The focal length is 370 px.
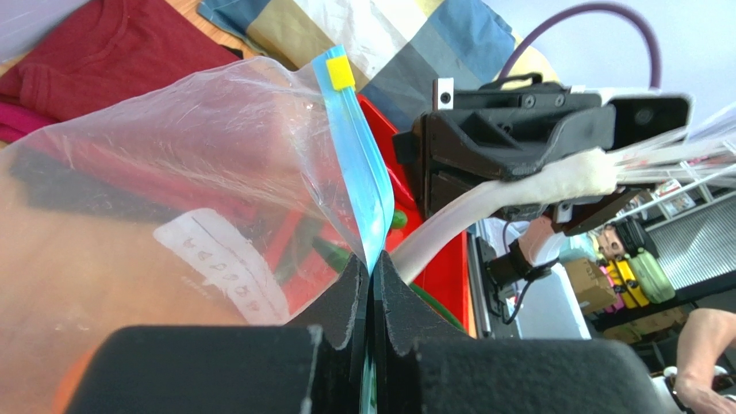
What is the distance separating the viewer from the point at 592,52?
81.6 centimetres

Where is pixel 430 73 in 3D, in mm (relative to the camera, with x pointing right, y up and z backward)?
(100, 238, -647)

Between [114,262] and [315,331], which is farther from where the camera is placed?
[114,262]

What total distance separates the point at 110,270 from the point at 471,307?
58.4 cm

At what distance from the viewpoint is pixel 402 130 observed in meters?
0.70

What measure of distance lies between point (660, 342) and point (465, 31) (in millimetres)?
3952

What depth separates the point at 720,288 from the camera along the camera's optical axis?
325.7 centimetres

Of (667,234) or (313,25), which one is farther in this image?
(667,234)

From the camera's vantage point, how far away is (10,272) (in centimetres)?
25.9

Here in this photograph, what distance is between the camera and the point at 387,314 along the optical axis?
83mm

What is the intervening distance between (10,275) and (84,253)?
0.148ft

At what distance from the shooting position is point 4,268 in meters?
0.26

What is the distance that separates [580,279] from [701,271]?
1.04 metres

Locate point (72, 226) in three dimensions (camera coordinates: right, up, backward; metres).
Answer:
(-0.243, -0.013, -0.299)

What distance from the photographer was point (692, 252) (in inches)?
138.32

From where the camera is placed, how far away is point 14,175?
0.29 meters

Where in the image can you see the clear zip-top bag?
[173,172]

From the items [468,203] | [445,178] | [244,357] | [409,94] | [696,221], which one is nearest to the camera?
[244,357]
